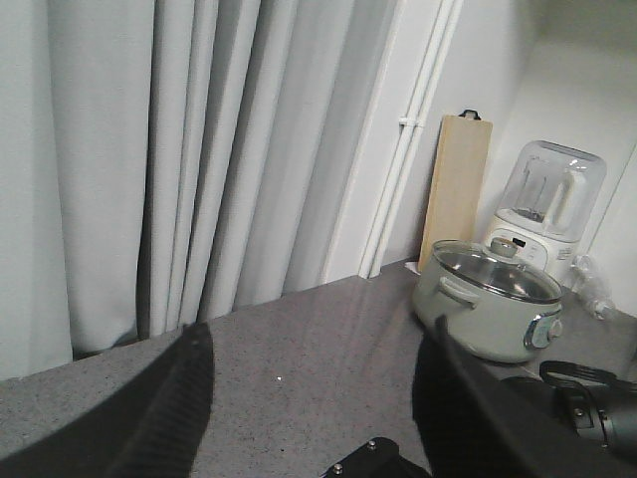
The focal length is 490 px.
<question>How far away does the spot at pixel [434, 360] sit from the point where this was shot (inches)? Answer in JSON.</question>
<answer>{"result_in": 4}</answer>
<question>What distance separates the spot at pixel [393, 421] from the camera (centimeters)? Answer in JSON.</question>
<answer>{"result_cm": 65}</answer>
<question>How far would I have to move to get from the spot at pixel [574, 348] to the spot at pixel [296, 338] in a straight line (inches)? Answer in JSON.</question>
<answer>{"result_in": 24}</answer>
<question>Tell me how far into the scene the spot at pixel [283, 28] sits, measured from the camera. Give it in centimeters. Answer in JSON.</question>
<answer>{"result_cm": 67}</answer>
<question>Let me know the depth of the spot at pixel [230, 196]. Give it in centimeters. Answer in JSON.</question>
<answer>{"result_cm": 74}</answer>
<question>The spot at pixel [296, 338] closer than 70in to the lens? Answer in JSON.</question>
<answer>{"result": true}</answer>
